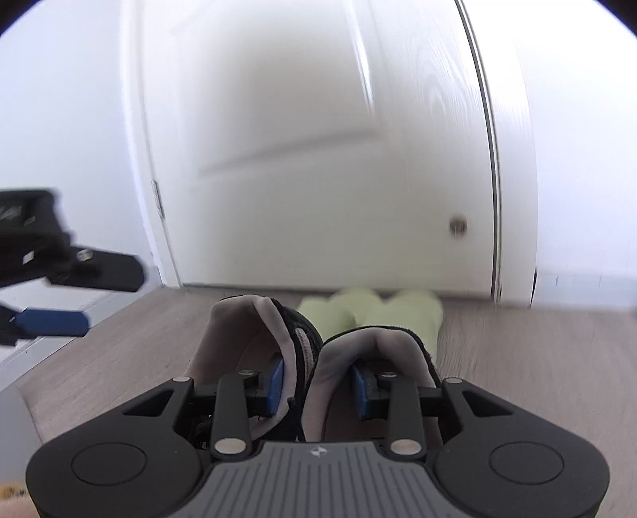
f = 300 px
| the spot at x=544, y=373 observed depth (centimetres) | 30 |
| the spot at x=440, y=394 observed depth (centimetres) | 8 |
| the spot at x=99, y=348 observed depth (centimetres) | 56 |
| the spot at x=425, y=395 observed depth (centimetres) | 8 |
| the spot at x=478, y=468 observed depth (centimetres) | 5 |
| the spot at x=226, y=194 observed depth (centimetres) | 62 |
